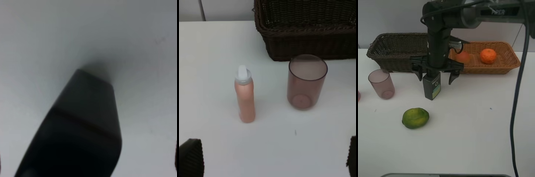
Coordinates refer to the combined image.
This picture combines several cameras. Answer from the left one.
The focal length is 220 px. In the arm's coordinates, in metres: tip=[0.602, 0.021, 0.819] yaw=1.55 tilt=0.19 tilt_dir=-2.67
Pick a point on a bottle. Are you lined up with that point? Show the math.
Bottle: pixel (83, 121)
Spot straight below the gripper: (85, 145)
Gap right in the picture: about 0.001 m
Gap up in the picture: about 0.022 m
Picture right, in the arm's axes = (cos(yaw), sin(yaw)) = (cos(1.55), sin(1.55)) = (0.021, 1.000)
Picture up, in the arm's axes = (-sin(yaw), cos(yaw)) = (-1.000, 0.021)
Move = gap right * picture right + gap up * picture up = 0.001 * (0.021, 1.000) + 0.022 * (-1.000, 0.021) = (-0.022, 0.001) m
New position = tip + move = (0.602, 0.021) + (-0.022, 0.001) = (0.580, 0.022) m
Distance to move = sqrt((-0.022)^2 + 0.001^2) = 0.022 m
Lined up (within 0.02 m)? 0.022 >= 0.02, so no
